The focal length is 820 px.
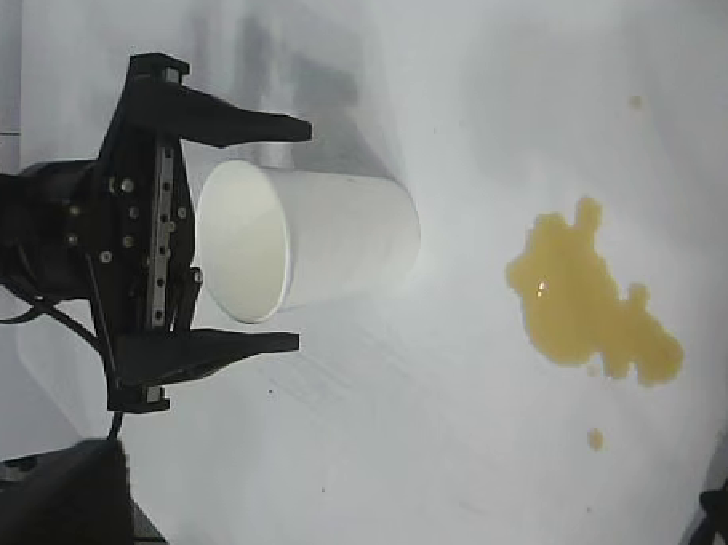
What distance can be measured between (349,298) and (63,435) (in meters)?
0.659

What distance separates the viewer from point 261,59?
0.461m

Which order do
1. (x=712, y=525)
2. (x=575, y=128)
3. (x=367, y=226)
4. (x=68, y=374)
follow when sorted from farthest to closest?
(x=68, y=374), (x=367, y=226), (x=575, y=128), (x=712, y=525)

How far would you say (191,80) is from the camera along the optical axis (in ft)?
1.717

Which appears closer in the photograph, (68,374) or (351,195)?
(351,195)

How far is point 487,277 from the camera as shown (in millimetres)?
341

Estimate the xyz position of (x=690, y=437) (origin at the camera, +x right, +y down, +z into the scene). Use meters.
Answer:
(0.111, 0.056, 0.274)

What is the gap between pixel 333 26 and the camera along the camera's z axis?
41.1 cm

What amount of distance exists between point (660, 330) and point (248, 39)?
0.295m

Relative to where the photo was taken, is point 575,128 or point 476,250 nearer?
point 575,128

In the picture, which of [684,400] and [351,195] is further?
[351,195]

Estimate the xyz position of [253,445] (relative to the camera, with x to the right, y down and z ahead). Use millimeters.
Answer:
(-66, 104, 495)

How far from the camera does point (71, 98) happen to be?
0.673 metres

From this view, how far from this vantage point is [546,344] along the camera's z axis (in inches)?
12.57

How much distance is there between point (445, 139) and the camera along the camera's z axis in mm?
356

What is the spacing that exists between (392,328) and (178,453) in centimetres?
25.3

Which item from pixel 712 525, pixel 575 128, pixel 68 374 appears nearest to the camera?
pixel 712 525

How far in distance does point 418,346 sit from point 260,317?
83 mm

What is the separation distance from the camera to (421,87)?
366mm

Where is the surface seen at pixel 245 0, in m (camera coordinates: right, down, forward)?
(-0.066, -0.153, 0.471)

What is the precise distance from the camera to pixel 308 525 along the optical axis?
45.4 cm

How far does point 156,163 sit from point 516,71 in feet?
0.478

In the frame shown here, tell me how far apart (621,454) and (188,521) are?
362 mm
